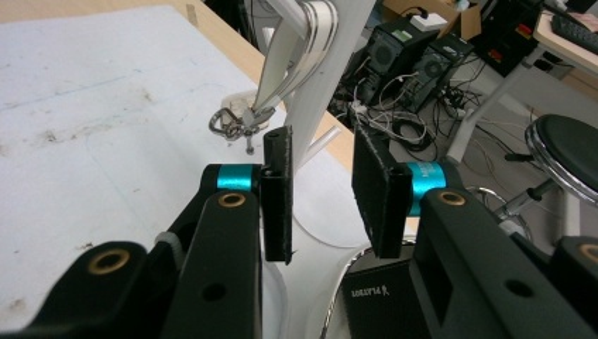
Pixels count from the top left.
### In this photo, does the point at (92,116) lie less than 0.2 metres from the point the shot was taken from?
no

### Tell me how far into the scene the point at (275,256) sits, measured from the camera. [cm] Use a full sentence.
The point at (275,256) appears at a camera distance of 9.8 centimetres.

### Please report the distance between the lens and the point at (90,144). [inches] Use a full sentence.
The z-distance from the camera to the point at (90,144) is 11.2 inches.

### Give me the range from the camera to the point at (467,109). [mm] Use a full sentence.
The point at (467,109) appears at a camera distance of 1701 millimetres.

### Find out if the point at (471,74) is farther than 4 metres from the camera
no

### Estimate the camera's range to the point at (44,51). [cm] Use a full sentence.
Along the camera's viewing axis, the point at (44,51) is 34.2 centimetres out.

